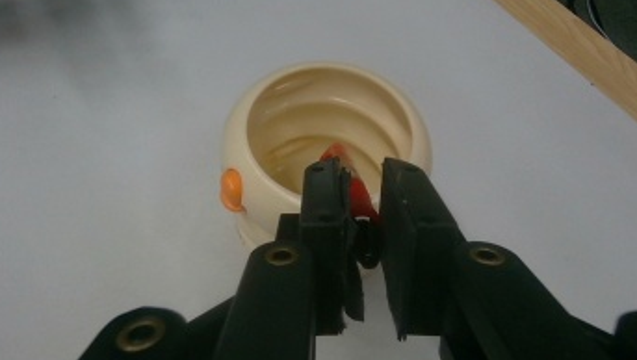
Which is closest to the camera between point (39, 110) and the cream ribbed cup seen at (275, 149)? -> Between point (39, 110) and the cream ribbed cup seen at (275, 149), the one more in the foreground is the cream ribbed cup seen at (275, 149).
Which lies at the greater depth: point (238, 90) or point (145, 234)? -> When point (238, 90) and point (145, 234) are compared by camera distance, the farther is point (238, 90).
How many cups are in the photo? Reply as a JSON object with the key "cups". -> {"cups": 1}
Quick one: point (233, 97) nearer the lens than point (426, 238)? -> No
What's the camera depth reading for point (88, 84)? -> The distance from the camera to point (88, 84) is 31.5 centimetres.
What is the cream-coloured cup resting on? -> A pale, plain surface
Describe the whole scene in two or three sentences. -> A dark robotic gripper reaches toward a rounded, cream-coloured cup with a ridged inside and an orange bump on its side. A red object with a dark end is at the gripper's jaws, in front of the cup's opening. The surface below is plain and pale, with a light wooden edge in the top right corner.
